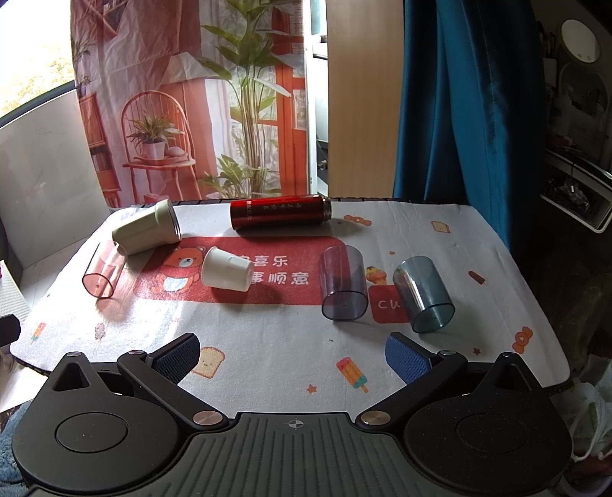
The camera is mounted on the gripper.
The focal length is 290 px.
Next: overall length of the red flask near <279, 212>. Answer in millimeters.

Roughly 195 mm.

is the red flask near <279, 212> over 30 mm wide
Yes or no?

yes

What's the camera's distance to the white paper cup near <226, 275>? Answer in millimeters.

Around 408 mm.

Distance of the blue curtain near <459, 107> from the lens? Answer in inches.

Somewhere near 18.1 in.

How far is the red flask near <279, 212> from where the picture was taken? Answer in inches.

Around 21.3 in.

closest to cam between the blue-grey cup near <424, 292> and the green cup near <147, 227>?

Closer: the blue-grey cup

